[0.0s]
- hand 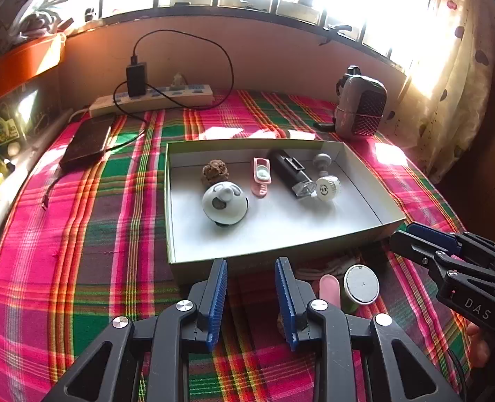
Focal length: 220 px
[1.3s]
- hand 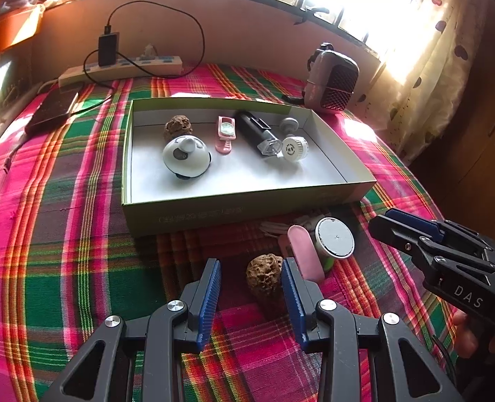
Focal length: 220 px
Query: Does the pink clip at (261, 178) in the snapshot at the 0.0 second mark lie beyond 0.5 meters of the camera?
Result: nope
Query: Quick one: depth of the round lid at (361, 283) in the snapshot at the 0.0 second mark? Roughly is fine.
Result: about 0.14 meters
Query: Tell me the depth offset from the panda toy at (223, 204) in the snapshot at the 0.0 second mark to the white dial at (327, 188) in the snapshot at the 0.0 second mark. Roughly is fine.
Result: about 0.04 meters
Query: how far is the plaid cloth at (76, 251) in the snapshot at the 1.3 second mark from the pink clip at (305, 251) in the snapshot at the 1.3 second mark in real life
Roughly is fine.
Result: about 0.16 meters
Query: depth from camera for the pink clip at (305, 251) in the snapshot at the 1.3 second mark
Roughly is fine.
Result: about 0.14 meters
